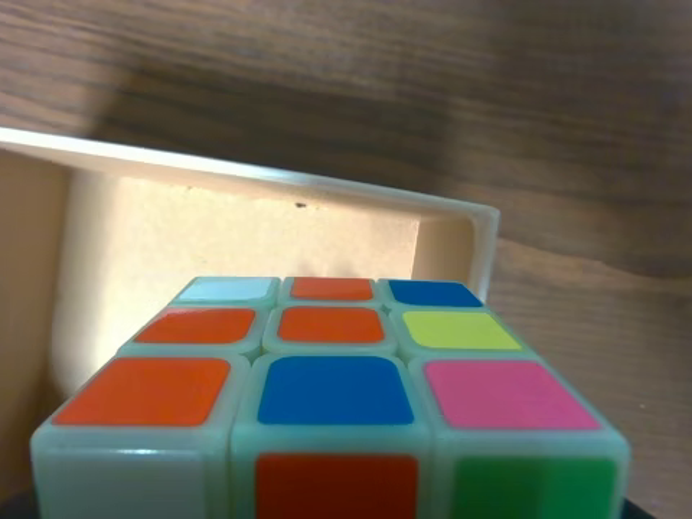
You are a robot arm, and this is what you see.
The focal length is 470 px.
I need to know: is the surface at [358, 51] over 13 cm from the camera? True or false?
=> True
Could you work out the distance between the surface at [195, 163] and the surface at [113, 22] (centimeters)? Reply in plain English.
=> The actual distance between the surface at [195, 163] and the surface at [113, 22] is close to 14.5 cm.
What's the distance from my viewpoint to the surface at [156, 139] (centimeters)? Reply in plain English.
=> The camera sees the surface at [156, 139] at a depth of 23.2 cm.
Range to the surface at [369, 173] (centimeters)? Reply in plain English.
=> The z-distance from the camera to the surface at [369, 173] is 24.0 cm.
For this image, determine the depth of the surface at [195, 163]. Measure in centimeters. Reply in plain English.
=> From the viewpoint of this photo, the surface at [195, 163] is 14.1 cm away.
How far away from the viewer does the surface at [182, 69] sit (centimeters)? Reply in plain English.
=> In camera coordinates, the surface at [182, 69] has a depth of 23.2 cm.
